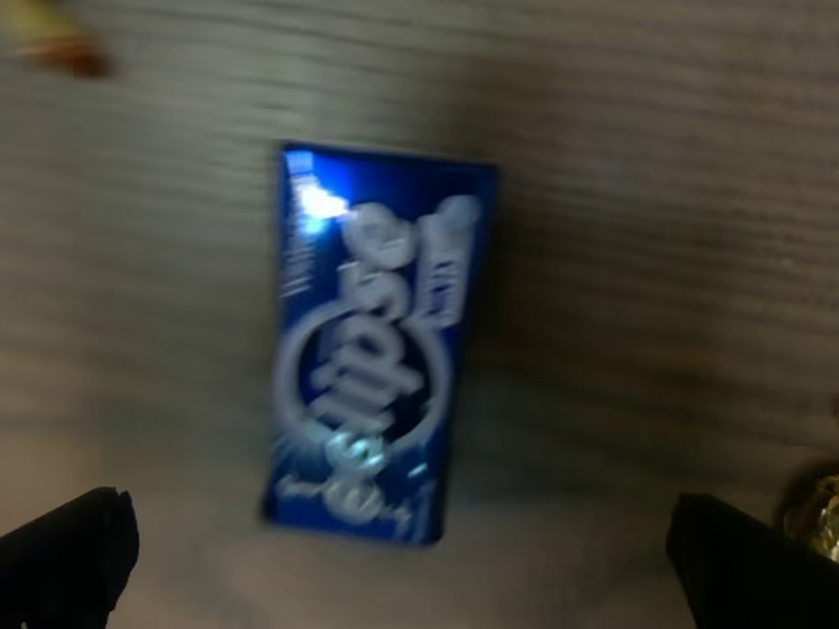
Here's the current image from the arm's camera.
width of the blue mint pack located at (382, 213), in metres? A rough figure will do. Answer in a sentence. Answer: My estimate is 0.03 m.
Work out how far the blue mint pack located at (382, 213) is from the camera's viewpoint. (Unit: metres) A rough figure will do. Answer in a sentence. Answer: The camera is 0.10 m from the blue mint pack located at (382, 213).
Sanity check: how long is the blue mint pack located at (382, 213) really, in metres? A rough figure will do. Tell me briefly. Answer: Around 0.07 m, longest side.
